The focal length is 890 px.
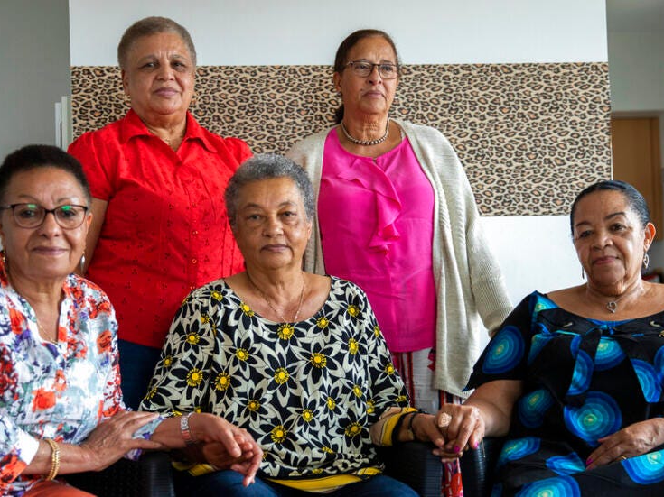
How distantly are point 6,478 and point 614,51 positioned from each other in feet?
23.7

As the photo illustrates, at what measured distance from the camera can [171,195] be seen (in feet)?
8.79

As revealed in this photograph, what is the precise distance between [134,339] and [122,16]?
1.74 metres

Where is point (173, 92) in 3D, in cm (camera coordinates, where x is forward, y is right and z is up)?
(275, -49, 48)

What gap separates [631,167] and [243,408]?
6.66 m

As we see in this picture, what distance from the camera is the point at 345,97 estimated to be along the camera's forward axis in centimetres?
301

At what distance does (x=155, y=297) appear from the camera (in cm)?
261

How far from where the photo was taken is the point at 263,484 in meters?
2.13

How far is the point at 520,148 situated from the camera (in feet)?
13.0

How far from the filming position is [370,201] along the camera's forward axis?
9.58 feet

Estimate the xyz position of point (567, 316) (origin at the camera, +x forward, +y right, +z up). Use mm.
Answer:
(2583, 677, -195)

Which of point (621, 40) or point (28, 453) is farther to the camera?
point (621, 40)

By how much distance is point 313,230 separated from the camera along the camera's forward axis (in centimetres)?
296

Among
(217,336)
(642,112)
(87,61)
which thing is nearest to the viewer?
(217,336)

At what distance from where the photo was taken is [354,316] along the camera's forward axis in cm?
243

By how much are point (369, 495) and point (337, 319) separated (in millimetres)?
487

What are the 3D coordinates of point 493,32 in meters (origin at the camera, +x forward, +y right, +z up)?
(4.00, 0.72, 0.96)

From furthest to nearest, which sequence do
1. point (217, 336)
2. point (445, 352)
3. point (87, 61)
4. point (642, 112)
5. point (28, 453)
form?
point (642, 112) → point (87, 61) → point (445, 352) → point (217, 336) → point (28, 453)

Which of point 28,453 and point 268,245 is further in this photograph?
point 268,245

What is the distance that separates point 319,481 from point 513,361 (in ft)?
2.25

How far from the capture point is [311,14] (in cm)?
392

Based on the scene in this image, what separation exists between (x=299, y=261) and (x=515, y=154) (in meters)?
1.79

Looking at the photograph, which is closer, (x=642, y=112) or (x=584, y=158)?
(x=584, y=158)
